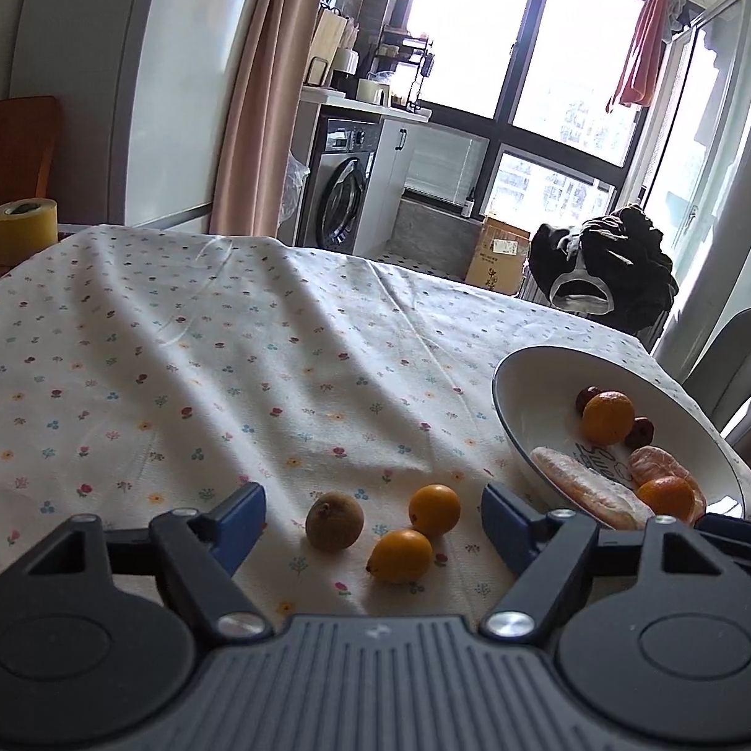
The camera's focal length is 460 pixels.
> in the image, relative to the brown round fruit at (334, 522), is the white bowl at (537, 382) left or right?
right
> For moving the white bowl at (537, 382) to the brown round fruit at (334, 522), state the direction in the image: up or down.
down
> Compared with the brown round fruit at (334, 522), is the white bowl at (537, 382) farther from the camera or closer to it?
farther
